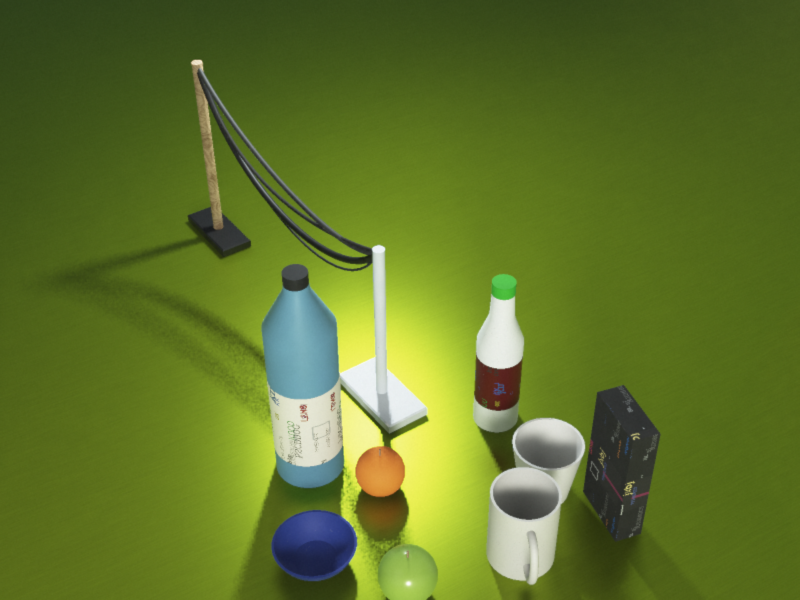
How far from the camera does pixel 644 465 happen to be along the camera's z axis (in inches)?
50.76

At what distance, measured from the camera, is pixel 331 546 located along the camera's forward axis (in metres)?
1.36

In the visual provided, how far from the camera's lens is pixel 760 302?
171.3cm

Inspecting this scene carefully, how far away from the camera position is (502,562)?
51.74 inches

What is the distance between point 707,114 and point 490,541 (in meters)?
1.15

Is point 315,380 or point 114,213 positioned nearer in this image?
point 315,380

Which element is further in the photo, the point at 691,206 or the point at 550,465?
the point at 691,206

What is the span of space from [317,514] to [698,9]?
163.5cm

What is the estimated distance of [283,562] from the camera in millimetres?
1324

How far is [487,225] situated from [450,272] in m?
0.14

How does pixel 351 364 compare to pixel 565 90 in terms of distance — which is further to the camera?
pixel 565 90

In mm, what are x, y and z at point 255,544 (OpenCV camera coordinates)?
(-174, 294, 1365)

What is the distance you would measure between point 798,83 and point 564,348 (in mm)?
955

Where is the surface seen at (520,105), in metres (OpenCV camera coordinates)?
(0.231, -0.373, 2.179)

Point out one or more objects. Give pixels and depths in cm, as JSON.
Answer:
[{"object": "mug", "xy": [519, 537], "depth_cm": 127.4}]

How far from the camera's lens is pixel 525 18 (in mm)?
2472

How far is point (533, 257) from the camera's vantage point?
1804 millimetres

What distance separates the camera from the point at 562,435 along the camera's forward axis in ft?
4.63
